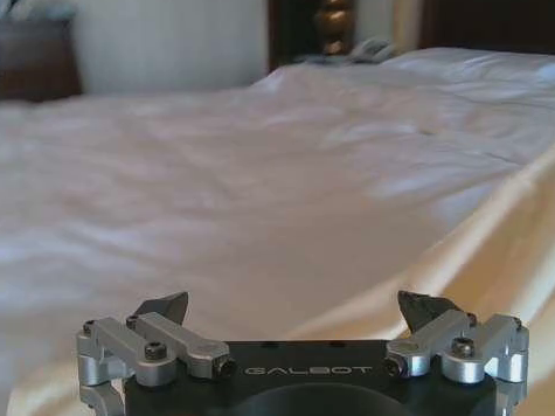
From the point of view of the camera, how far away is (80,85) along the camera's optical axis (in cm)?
284.7

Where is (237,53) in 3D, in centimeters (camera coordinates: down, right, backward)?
(-128.1, -32.9, -376.2)

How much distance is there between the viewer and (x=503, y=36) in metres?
1.967

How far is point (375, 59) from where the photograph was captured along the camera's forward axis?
2.364 metres

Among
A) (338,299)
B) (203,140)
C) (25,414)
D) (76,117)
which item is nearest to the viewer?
(25,414)

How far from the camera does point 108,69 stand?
332.3 centimetres

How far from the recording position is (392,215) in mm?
688

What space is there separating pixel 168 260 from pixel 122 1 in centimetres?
320.7

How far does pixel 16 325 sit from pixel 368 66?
1.666m

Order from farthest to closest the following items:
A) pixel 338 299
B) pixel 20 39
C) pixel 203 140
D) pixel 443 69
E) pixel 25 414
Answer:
pixel 20 39
pixel 443 69
pixel 203 140
pixel 338 299
pixel 25 414

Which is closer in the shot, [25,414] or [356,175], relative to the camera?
[25,414]

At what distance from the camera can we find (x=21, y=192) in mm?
783

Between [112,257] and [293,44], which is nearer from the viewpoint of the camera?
[112,257]

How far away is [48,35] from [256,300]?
2786mm

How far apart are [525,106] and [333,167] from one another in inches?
19.11

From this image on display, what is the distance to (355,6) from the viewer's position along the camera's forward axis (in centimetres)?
279.3

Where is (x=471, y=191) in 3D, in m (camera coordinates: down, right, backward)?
(-0.028, 0.313, -0.747)

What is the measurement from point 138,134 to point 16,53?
203.5cm

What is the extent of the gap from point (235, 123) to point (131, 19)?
2541 millimetres

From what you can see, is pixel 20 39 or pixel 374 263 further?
pixel 20 39

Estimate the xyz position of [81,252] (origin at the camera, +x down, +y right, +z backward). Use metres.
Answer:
(0.058, -0.252, -0.586)

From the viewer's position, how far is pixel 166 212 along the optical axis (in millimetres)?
689

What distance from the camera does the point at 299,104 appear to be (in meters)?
1.416
